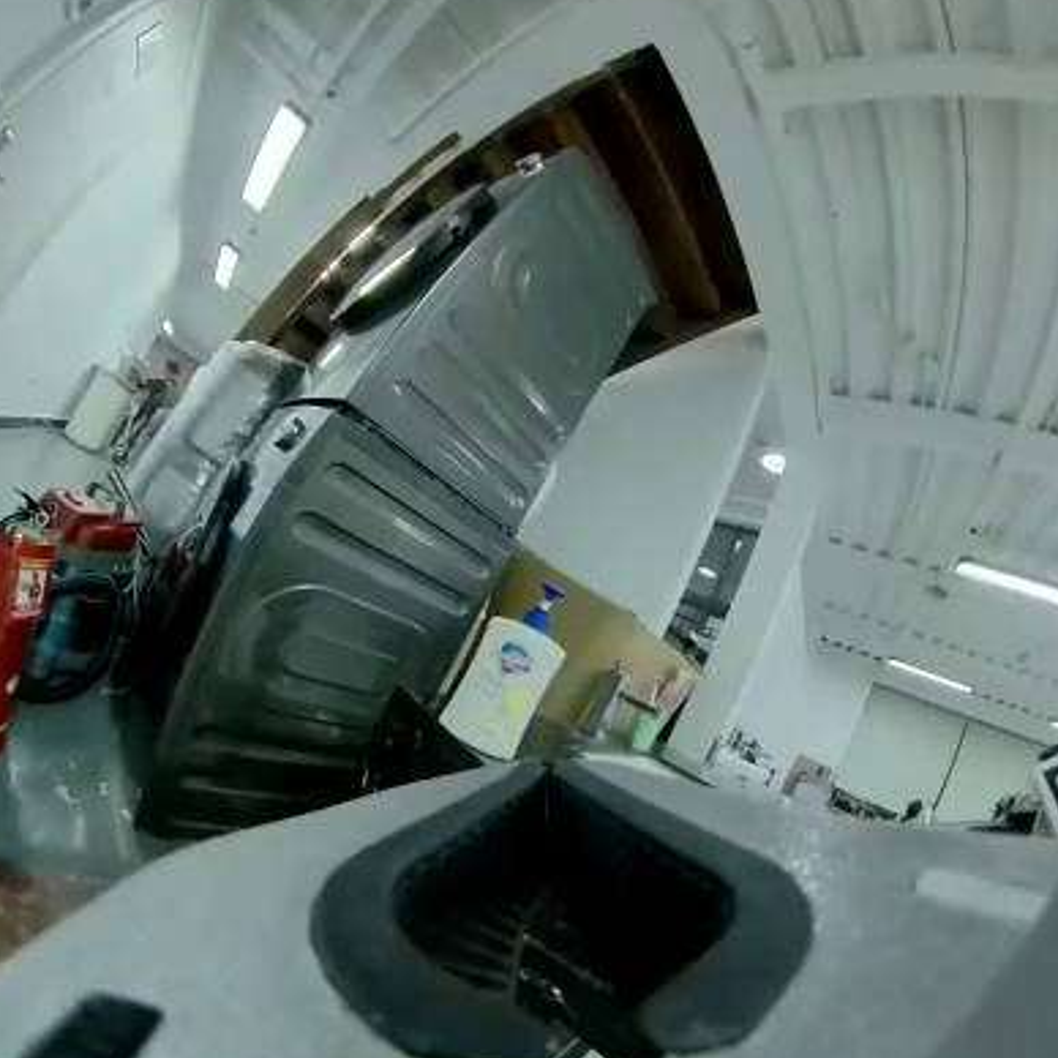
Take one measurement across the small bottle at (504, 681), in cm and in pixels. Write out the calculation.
True span ≈ 18.8 cm
Endpoints: (472, 746), (547, 597)
Span in the image = √((547 − 472)² + (746 − 597)²) = 167 px
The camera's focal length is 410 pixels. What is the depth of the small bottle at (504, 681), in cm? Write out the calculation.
Distance = focal length × true span / span in the image = 410 × 18.8 / 167 = 46.2 cm
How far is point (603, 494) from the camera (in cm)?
191.9
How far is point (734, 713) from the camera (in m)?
2.008
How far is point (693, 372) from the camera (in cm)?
195.7
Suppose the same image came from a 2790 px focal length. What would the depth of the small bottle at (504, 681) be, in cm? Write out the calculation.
Distance = focal length × true span / span in the image = 2790 × 18.8 / 167 = 314.1 cm
